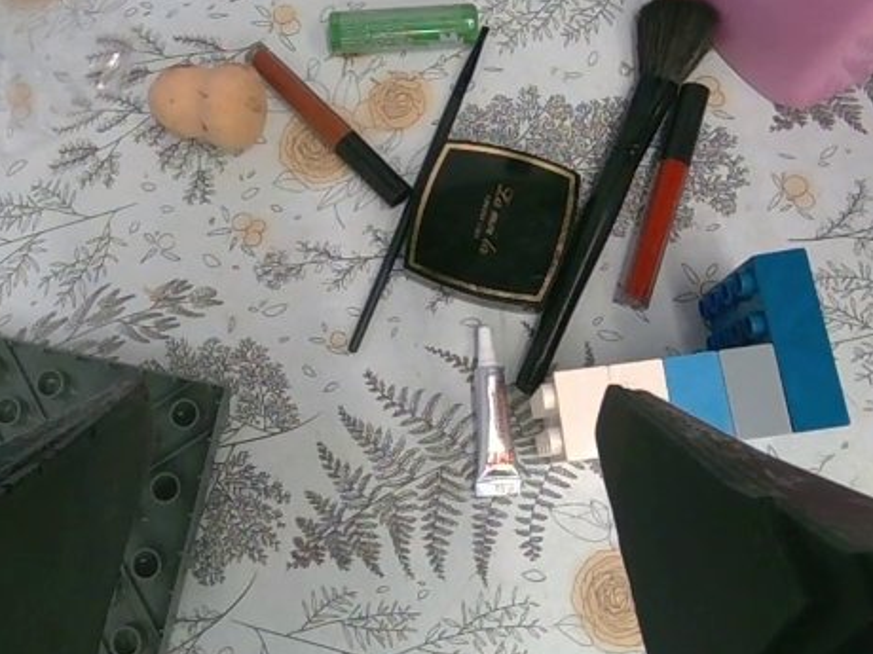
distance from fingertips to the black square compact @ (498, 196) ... 21.7 cm
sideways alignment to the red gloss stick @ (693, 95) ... right: 13.9 cm
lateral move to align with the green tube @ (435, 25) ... right: 2.7 cm
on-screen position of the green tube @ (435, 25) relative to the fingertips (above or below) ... above
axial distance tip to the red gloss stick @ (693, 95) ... 21.8 cm
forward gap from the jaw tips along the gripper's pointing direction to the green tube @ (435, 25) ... 25.6 cm
